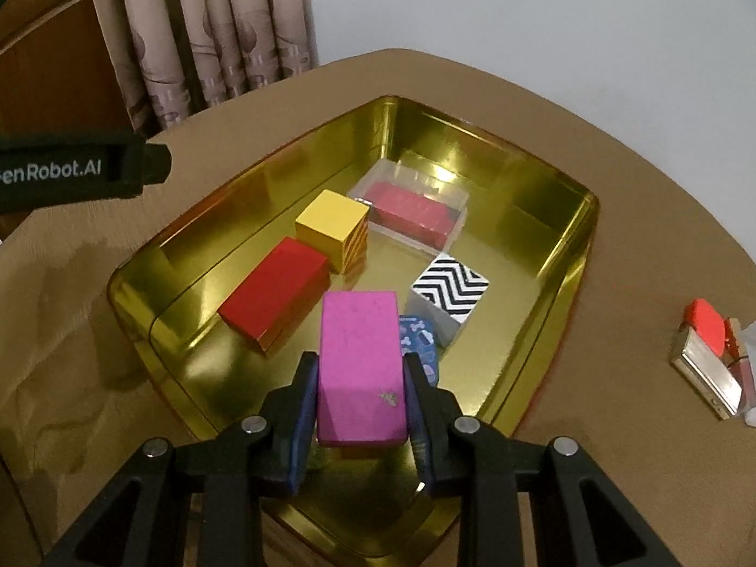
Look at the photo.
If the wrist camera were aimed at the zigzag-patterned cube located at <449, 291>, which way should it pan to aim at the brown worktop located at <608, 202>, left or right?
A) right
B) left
A) right
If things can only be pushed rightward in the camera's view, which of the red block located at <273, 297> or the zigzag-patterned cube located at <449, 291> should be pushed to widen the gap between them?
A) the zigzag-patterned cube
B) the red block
A) the zigzag-patterned cube
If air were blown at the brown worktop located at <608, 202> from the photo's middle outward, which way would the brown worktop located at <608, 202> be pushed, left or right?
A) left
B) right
B) right
